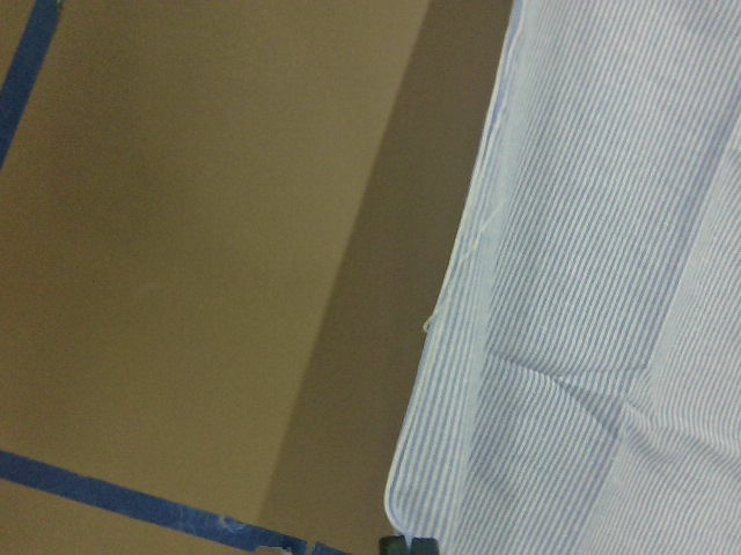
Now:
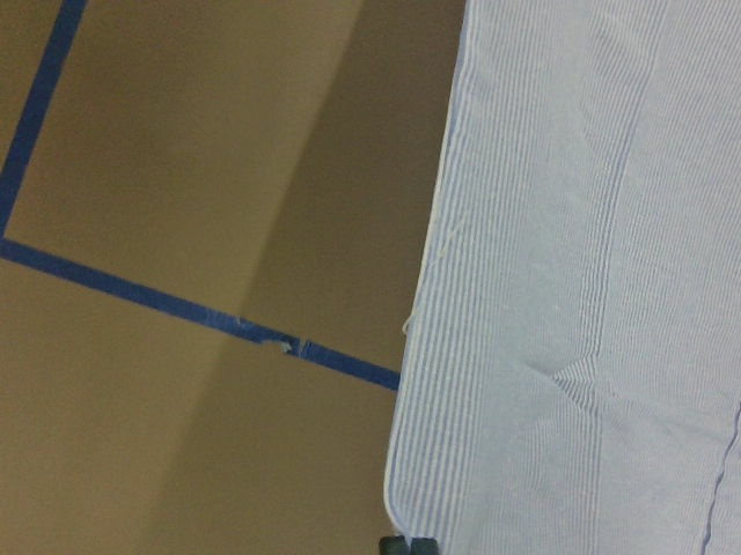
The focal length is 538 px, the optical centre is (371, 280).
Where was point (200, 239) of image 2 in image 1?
[171, 414]
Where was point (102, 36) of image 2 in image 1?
[43, 158]
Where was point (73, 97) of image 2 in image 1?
[4, 237]
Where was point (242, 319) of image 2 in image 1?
[228, 519]
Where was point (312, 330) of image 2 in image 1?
[322, 528]
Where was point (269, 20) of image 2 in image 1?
[258, 128]
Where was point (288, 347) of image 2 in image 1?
[290, 554]
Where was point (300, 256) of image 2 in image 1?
[304, 429]
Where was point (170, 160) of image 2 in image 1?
[131, 311]
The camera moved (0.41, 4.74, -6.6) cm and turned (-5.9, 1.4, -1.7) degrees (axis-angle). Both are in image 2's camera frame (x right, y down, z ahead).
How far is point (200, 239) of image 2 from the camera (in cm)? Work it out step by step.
Match in image 1: (171, 414)
Lens distortion: small
Corrected for the turn = (171, 414) rotated by (5.9, -1.4, 1.7) degrees = (157, 351)
Parallax in y = 351 - 239 = 112 px
Pixels from centre = 351 - 280 = 71 px
Depth = (focal length * move down - pixels from centre * move ahead) / parallax = (538 * 4.74 - 71 * (-6.6)) / 112 = (2550.12 - (-468.6)) / 112 = 3018.72 / 112 = 27.0 cm
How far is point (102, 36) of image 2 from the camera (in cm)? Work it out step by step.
Match in image 1: (43, 158)
Lens distortion: small
Corrected for the turn = (43, 158) rotated by (5.9, -1.4, 1.7) degrees = (19, 85)
Parallax in x = 19 - 102 = -83 px
Pixels from centre = 19 - 371 = -352 px
Depth = (focal length * move right - pixels from centre * move ahead) / parallax = (538 * 0.41 - (-352) * (-6.6)) / (-83) = (220.58 - 2323.2) / (-83) = -2102.62 / (-83) = 25.3 cm
